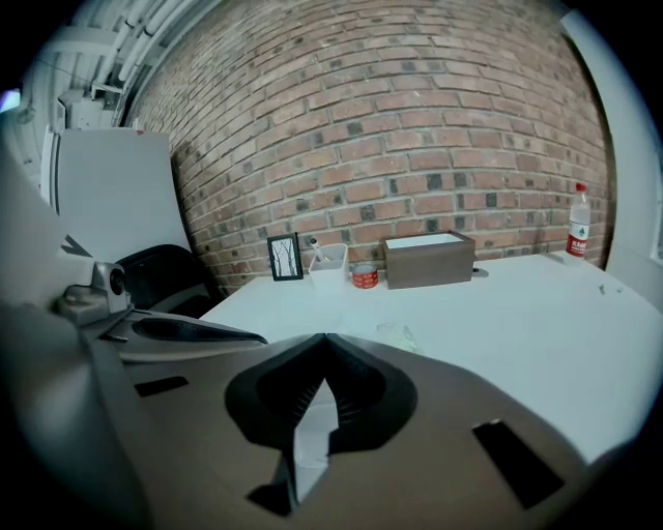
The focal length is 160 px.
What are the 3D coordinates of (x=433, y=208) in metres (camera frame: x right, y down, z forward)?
(0.271, -0.138, 0.360)

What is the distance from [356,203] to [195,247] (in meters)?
0.801

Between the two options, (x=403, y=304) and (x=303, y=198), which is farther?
(x=303, y=198)

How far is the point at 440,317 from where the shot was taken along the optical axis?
0.225 metres

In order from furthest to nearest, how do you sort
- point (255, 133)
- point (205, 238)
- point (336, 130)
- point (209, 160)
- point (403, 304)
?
point (205, 238)
point (209, 160)
point (255, 133)
point (336, 130)
point (403, 304)

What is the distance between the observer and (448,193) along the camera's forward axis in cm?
33.5

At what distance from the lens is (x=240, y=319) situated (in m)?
0.337

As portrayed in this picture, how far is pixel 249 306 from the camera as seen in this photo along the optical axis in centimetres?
38.5

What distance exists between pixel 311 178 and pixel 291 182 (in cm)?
6.4

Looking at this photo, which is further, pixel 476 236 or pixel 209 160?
pixel 209 160

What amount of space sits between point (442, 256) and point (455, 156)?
0.275 m

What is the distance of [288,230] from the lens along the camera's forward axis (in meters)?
0.487

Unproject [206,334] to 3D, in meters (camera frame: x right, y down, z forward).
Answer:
(-0.081, 0.049, 0.081)

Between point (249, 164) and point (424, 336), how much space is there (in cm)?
64.3

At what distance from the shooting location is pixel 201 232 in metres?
0.597

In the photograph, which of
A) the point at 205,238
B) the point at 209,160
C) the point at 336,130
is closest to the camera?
the point at 336,130

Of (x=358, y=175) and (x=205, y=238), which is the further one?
(x=205, y=238)

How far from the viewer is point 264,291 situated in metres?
0.460

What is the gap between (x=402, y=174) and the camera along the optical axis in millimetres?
351

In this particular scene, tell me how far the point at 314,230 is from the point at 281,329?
295 millimetres

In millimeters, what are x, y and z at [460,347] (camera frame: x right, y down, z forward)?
(180, 120, 164)

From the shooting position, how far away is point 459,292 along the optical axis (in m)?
0.264

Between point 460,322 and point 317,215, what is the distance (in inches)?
16.54
